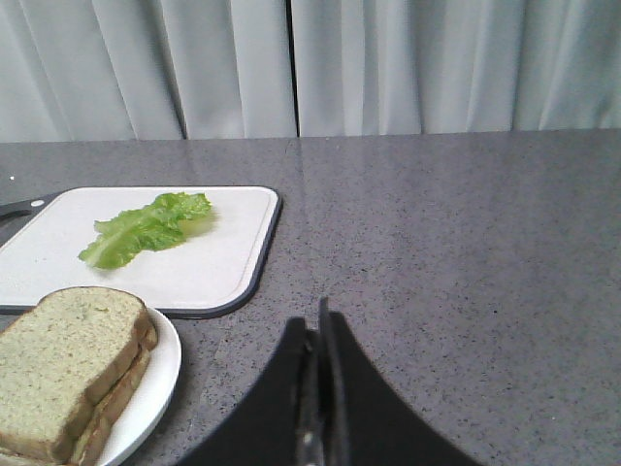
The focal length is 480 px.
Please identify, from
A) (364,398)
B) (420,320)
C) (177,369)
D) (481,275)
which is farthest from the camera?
(481,275)

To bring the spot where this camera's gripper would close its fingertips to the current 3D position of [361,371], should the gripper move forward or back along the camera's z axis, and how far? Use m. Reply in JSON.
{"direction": "back", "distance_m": 0.031}

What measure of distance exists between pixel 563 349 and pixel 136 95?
69.4 centimetres

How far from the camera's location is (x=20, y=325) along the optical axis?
361 mm

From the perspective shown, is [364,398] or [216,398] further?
[216,398]

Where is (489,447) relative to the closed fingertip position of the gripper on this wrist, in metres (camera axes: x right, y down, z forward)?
(0.116, 0.116, 0.200)

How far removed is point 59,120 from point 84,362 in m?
0.619

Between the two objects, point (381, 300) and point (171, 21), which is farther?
point (171, 21)

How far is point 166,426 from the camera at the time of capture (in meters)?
0.342

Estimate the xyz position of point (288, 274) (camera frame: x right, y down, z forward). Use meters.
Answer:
(-0.019, 0.053, 0.484)

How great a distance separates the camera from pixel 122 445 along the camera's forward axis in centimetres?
31.6

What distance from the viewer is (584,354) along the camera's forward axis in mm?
375

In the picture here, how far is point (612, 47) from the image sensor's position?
2.231 feet

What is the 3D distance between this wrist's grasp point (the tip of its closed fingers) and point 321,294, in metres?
0.340

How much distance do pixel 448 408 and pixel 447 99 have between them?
527mm

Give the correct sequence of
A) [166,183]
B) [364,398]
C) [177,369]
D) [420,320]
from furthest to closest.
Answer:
[166,183] > [420,320] > [177,369] > [364,398]

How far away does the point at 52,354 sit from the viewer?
33.5cm

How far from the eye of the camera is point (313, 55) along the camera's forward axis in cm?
72.2

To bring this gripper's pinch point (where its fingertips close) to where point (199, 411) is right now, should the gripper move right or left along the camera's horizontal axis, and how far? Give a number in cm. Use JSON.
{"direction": "left", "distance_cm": 8.2}

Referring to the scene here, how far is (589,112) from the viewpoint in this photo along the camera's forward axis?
0.734 m

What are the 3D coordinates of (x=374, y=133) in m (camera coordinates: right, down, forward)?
(0.109, -0.145, 0.787)

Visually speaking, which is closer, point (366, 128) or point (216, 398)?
point (216, 398)

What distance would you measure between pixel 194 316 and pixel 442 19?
21.02 inches

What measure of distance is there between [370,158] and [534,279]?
0.315 m

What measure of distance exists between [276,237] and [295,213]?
5.6cm

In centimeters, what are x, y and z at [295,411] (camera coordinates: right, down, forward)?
(-0.2, 2.9, 7.5)

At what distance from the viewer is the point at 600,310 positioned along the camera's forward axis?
1.361 ft
